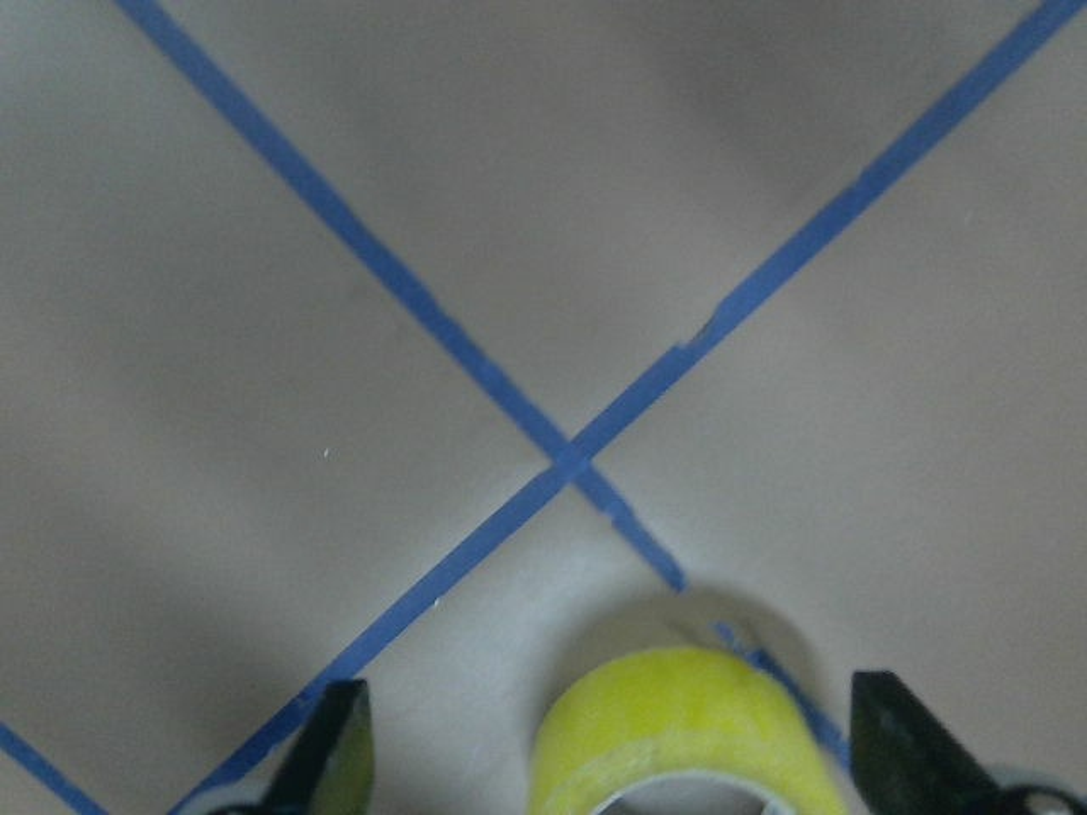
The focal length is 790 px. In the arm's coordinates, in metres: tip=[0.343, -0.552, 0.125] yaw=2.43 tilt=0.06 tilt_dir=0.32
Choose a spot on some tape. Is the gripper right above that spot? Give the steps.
Tape: pixel (666, 725)
Spot straight below the gripper: (593, 518)
Gap right in the image ≈ 0.022 m
Gap up in the image ≈ -0.060 m
Image right, in the arm's axes = (cos(yaw), sin(yaw)) = (cos(2.43), sin(2.43)) = (-0.757, 0.653)
Image up, in the arm's axes = (-sin(yaw), cos(yaw)) = (-0.653, -0.757)
Move = gap right · image right + gap up · image up = 0.022 · (-0.757, 0.653) + (-0.060) · (-0.653, -0.757) = (0.023, 0.060) m
Goal = tip + move = (0.343, -0.552) + (0.023, 0.060) = (0.366, -0.492) m
Length of the move = √(0.023² + 0.060²) = 0.064 m
Lined up (within 0.02 m)? 0.064 ≥ 0.02, so no
